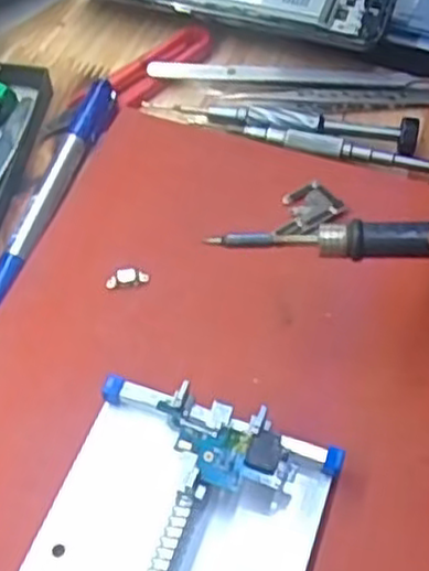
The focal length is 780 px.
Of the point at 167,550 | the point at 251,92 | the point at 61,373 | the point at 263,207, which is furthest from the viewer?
the point at 251,92

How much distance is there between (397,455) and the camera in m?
0.266

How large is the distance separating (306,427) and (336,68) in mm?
193

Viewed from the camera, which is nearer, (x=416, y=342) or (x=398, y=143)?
(x=416, y=342)

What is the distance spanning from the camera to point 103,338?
29.3 cm

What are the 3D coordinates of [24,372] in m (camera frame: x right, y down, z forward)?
(-0.069, 0.031, 0.288)

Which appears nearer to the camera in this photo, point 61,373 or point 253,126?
point 61,373

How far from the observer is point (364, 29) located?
37.5 centimetres

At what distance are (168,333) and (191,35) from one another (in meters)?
0.169

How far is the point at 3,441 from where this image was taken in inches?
10.70

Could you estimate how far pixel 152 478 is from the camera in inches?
9.80

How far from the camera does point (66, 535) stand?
0.814 feet

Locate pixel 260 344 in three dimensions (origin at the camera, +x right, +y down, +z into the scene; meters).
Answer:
(0.017, 0.022, 0.293)

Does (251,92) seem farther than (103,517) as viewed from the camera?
Yes

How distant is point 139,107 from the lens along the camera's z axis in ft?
1.208

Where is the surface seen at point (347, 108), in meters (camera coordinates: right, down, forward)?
(0.064, -0.085, 0.370)

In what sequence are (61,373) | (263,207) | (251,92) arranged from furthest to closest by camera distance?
(251,92) > (263,207) > (61,373)

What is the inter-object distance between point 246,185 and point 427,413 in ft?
0.404

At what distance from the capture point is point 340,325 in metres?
0.297

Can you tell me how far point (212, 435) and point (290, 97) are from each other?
0.596 feet

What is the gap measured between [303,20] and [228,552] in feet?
0.816

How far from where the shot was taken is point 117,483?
0.252m

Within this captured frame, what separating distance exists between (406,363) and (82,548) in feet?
0.427
